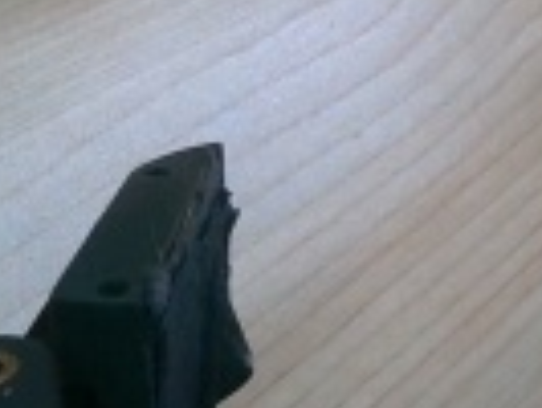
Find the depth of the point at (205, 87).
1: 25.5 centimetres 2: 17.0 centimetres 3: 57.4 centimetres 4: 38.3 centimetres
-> 2
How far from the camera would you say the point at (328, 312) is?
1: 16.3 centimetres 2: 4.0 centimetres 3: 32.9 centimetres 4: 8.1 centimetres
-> 1
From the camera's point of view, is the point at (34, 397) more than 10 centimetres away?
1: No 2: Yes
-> 1
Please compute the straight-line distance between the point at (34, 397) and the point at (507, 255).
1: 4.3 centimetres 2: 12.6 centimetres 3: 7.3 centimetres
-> 2
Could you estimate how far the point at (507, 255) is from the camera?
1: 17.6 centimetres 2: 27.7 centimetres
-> 1
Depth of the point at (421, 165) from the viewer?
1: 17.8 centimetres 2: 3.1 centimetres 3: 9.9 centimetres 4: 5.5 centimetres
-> 1
